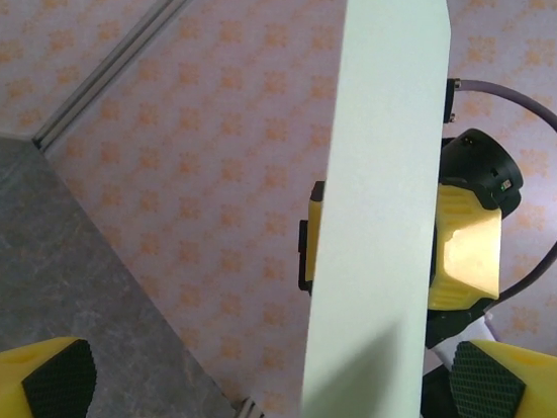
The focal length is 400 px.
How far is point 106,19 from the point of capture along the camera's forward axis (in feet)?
2.453

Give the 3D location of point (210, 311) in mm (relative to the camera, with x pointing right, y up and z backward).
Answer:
(-145, -218, -848)

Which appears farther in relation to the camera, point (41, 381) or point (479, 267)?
point (479, 267)

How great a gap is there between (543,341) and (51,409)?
891 millimetres

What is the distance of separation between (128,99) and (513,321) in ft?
2.949

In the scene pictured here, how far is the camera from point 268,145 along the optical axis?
0.808m

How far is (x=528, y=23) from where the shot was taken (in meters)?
0.717

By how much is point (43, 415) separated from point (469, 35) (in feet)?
2.771

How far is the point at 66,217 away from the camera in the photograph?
75.2cm

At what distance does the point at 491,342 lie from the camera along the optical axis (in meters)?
0.085

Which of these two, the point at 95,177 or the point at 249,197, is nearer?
the point at 249,197

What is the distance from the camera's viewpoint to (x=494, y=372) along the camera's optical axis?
0.077 meters

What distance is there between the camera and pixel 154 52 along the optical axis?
84.1 cm

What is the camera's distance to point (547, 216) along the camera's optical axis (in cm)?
73.2

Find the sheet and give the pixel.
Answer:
(384,218)

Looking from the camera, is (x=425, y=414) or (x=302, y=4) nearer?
(x=425, y=414)

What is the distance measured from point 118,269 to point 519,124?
80.3 cm

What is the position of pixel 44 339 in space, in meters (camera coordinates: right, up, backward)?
(-0.322, -0.180, -0.536)
